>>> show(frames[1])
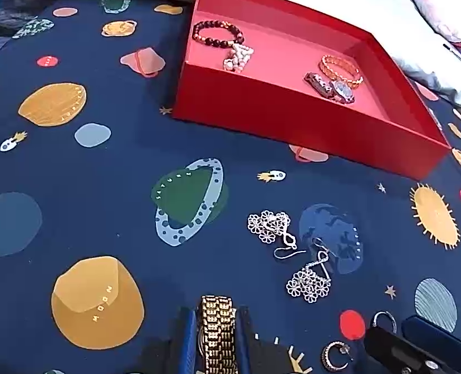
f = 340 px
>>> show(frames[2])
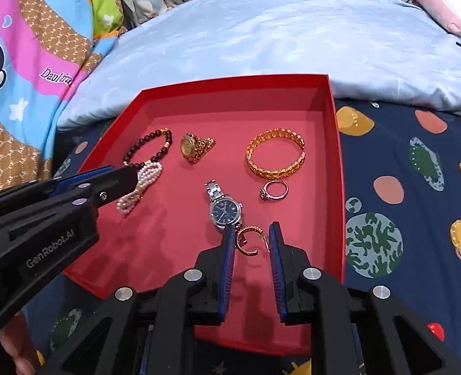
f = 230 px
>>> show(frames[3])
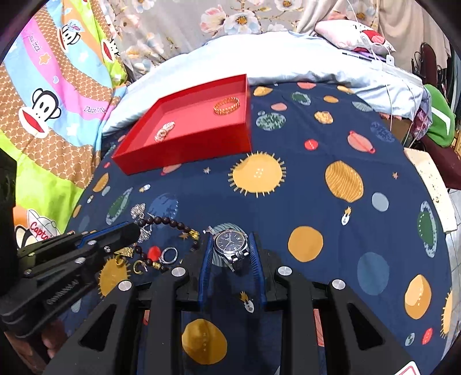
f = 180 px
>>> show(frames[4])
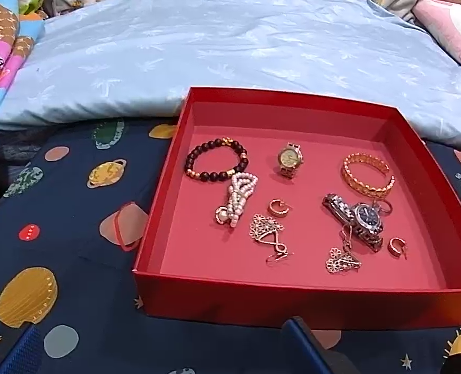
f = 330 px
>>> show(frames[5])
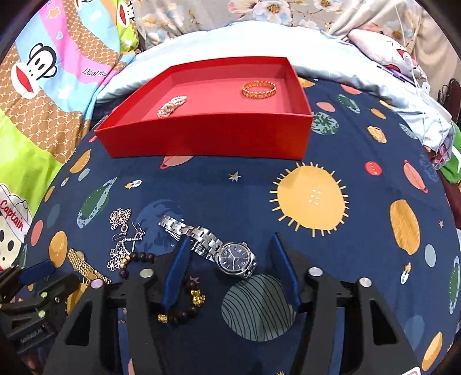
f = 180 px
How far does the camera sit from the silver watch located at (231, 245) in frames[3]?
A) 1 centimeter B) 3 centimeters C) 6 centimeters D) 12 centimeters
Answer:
D
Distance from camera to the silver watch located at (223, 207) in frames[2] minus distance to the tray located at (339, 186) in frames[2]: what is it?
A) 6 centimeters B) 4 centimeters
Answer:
B
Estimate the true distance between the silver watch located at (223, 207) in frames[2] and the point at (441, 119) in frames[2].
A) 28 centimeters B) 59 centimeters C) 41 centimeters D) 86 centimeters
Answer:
A
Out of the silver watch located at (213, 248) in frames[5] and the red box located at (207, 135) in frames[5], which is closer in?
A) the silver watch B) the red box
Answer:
A
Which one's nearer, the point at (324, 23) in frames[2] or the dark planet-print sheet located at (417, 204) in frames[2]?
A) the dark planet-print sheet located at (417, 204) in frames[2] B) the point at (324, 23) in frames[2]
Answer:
A
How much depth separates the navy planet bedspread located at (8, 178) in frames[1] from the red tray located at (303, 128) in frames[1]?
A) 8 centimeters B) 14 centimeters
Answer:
A
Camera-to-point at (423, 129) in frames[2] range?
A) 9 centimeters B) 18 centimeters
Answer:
B
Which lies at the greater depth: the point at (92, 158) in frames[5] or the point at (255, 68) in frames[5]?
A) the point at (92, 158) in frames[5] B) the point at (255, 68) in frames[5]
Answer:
B
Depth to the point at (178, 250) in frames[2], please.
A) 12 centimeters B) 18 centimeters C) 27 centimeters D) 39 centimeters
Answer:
B
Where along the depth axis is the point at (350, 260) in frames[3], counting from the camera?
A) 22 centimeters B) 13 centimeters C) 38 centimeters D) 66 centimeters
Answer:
B
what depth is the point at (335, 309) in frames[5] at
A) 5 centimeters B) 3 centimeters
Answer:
A
